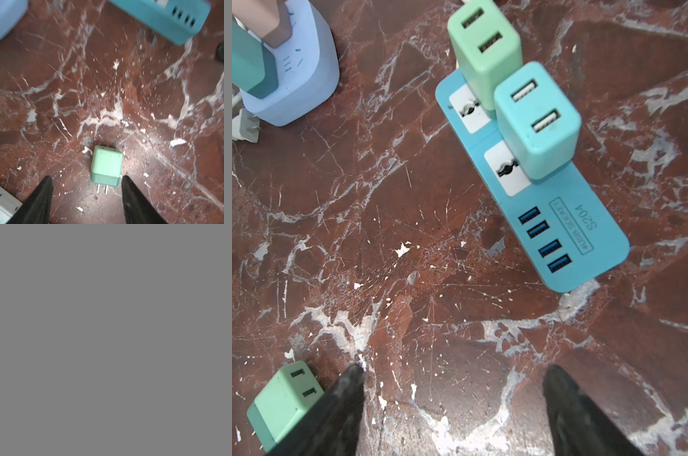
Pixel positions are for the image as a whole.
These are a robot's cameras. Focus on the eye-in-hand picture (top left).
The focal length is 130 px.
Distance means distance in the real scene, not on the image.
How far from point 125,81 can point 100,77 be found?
4.1 cm

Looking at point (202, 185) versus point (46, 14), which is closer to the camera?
point (46, 14)

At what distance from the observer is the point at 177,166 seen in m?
0.24

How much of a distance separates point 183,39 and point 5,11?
271 millimetres

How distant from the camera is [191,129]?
9.57 inches

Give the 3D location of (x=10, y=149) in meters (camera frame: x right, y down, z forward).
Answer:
(-0.158, 0.055, 0.170)

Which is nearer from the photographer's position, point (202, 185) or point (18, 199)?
point (18, 199)

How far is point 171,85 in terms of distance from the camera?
0.24 m

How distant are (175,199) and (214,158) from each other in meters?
0.09

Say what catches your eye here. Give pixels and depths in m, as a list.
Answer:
- plug [107, 166]: 0.181 m

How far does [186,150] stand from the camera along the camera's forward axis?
0.24 metres

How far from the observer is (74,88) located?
196mm

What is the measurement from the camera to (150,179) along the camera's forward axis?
8.81 inches

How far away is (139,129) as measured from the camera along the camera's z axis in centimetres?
22.1

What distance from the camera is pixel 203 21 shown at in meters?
0.21

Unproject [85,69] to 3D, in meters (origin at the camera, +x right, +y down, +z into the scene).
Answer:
(-0.044, -0.066, 0.201)

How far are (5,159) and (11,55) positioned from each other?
0.508 feet
